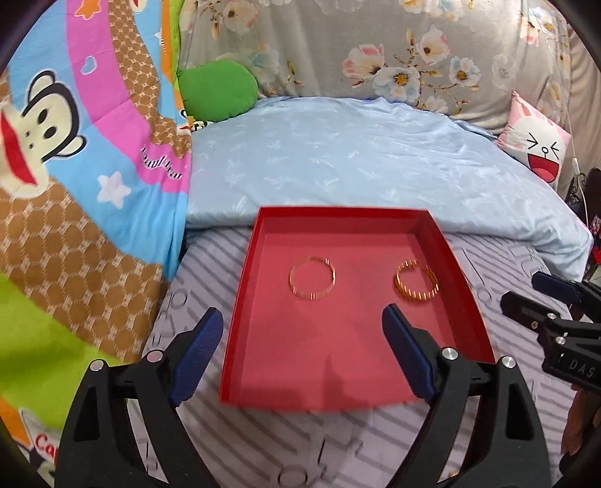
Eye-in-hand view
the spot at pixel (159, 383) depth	54 mm
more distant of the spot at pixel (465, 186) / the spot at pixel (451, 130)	the spot at pixel (451, 130)
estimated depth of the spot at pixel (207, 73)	635 mm
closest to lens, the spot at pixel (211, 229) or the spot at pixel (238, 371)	the spot at pixel (238, 371)
